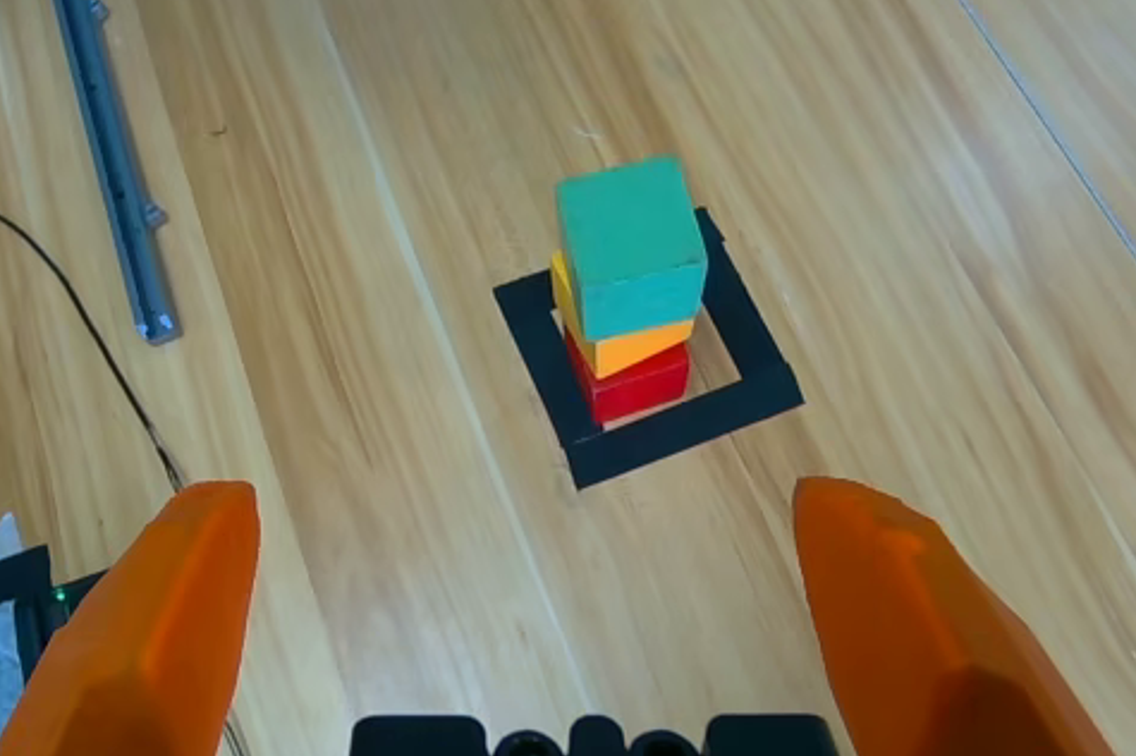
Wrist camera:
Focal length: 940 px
Operator: If this photo were turned upside down, which would then appear lower in it: the red cube at pixel (658,381) or the green block at pixel (637,254)? Answer in JSON.
Robot: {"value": "the green block"}
Operator: If the gripper ignored the item closer to the image's bottom edge, which of the green block at pixel (637,254) or the red cube at pixel (658,381) would it pick? Answer in JSON.
Robot: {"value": "the green block"}
